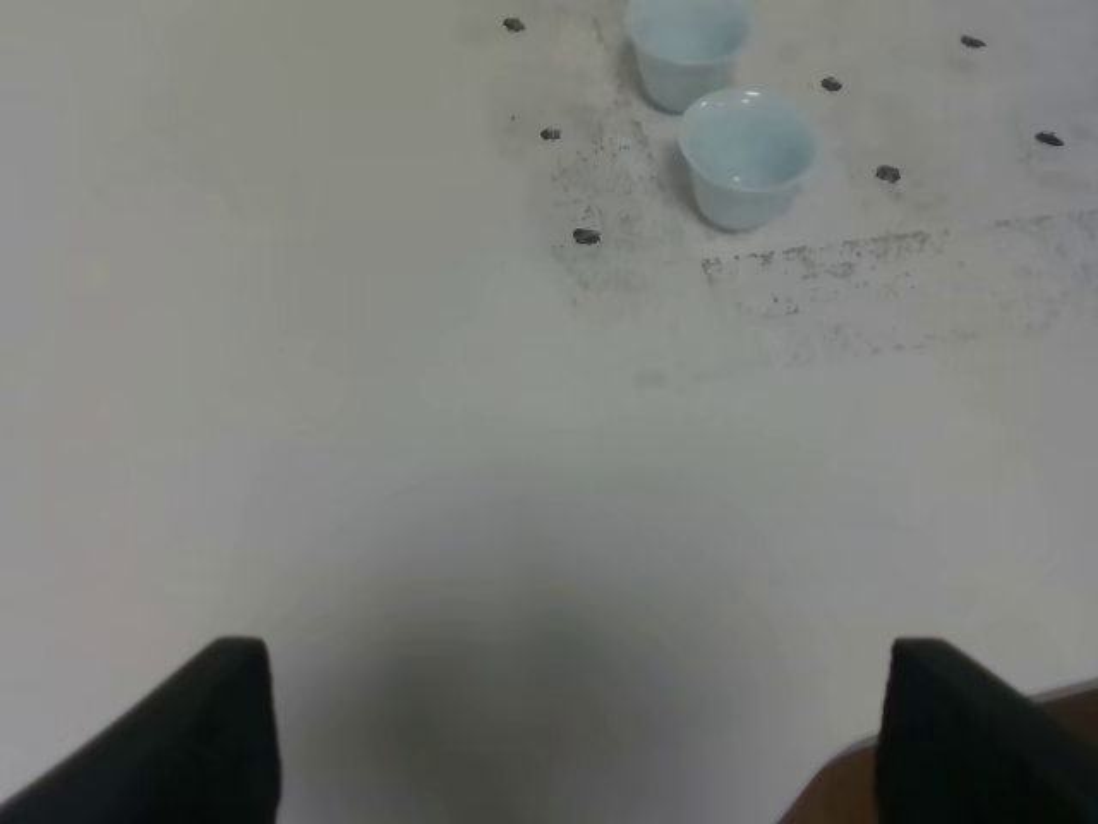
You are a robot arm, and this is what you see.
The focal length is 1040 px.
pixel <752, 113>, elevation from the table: 2.6 centimetres.
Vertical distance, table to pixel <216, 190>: 0.0 centimetres.
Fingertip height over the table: 18.5 centimetres.
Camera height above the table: 30.4 centimetres.
